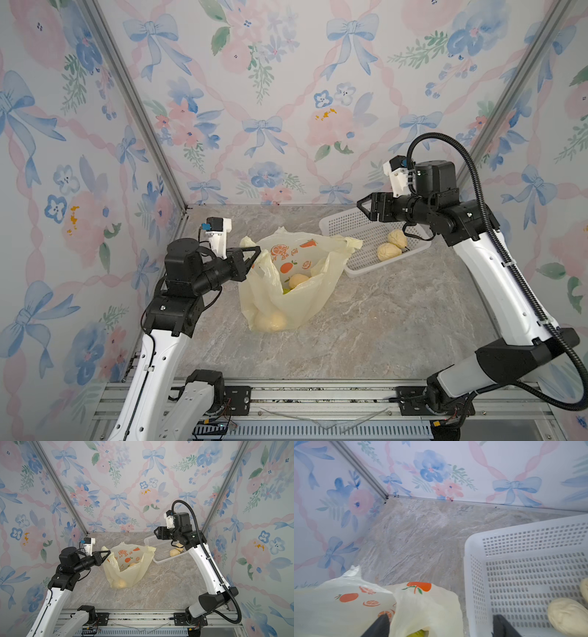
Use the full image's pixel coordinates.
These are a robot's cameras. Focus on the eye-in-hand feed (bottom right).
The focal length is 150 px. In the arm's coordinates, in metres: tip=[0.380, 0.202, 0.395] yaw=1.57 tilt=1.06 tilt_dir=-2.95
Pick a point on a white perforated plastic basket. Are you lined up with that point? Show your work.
White perforated plastic basket: pixel (472, 552)
Going straight down, the gripper lands at: (488, 634)
Offset right in the picture ≈ -0.013 m
Offset up in the picture ≈ 0.187 m
Picture right, in the arm's axes = (cos(yaw), sin(yaw)) = (cos(1.57), sin(1.57)) = (0.001, 1.000)
Picture up, in the arm's axes = (-sin(yaw), cos(yaw)) = (-1.000, 0.001)
Move = offset right × picture right + offset up × picture up = -0.013 × (0.001, 1.000) + 0.187 × (-1.000, 0.001) = (-0.187, -0.013) m
Goal = tip + move = (0.380, 0.202) + (-0.187, -0.013) = (0.193, 0.189) m
Distance to move = √((-0.187)² + (-0.013)²) = 0.187 m
Lined up (within 0.02 m)? 0.187 ≥ 0.02, so no
